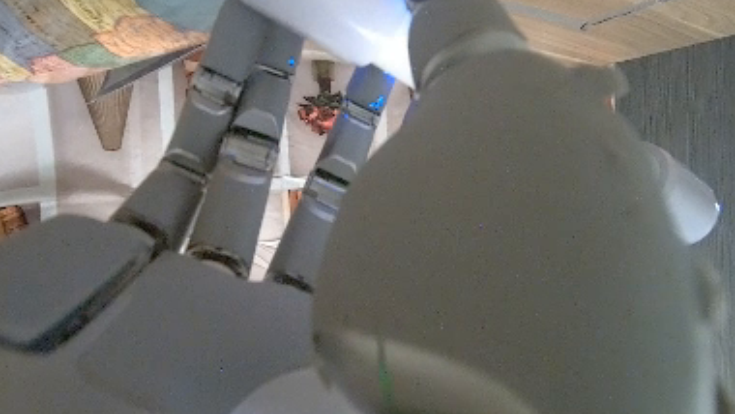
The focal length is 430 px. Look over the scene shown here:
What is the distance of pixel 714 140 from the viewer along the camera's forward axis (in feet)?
5.518

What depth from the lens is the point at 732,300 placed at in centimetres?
167.6

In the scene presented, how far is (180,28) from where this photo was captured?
0.190 meters

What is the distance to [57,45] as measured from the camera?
227 millimetres

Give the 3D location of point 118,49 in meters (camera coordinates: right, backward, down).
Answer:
(-0.138, -0.221, -0.080)

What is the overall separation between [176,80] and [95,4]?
41.1 cm

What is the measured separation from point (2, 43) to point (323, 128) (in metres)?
0.475

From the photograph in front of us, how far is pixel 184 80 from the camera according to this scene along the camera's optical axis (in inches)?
22.34

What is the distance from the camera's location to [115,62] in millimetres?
248

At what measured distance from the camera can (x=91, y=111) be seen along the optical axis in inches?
20.40

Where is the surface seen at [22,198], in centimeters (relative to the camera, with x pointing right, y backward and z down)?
(-42.6, -48.8, -0.9)

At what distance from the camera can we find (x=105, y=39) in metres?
0.211

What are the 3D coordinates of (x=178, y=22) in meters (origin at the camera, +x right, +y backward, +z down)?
(-0.086, -0.184, -0.078)

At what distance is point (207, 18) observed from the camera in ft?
0.579
